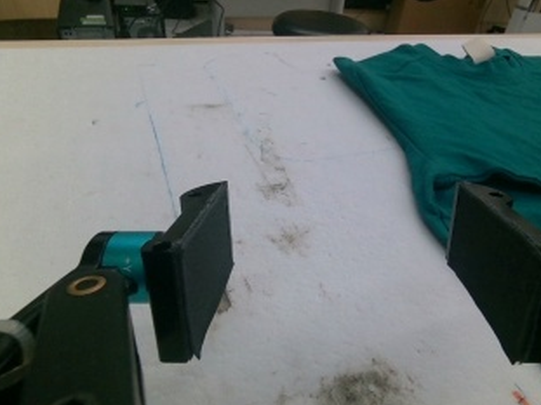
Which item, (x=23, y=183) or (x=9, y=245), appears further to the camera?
(x=23, y=183)

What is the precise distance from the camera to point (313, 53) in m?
0.367

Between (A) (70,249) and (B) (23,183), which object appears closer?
(A) (70,249)

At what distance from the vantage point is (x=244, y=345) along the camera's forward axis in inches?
5.21

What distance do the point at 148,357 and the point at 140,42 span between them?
309mm

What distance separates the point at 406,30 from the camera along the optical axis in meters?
2.100

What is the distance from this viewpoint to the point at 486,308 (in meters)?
0.085

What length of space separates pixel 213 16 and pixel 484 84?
5.390 ft

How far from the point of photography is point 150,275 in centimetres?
7.1

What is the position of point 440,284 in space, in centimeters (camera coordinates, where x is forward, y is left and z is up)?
(15.5, -7.3, -3.5)

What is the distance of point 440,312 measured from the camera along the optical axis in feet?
0.475

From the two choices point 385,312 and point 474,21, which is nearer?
point 385,312

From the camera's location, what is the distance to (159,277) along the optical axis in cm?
7.1

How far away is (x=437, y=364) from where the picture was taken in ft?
0.420

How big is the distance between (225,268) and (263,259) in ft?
0.218

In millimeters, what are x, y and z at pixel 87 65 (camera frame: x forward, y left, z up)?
(306, 140, 106)

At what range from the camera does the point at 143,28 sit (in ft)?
4.784

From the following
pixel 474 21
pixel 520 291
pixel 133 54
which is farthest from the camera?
pixel 474 21

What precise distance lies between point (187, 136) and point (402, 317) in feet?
0.531

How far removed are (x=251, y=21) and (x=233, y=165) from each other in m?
1.871

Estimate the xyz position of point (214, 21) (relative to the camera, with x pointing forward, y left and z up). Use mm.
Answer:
(1716, 243, 807)

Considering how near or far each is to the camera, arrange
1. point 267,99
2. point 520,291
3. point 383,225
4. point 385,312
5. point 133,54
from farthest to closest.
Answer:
point 133,54 → point 267,99 → point 383,225 → point 385,312 → point 520,291

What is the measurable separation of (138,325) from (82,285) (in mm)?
62
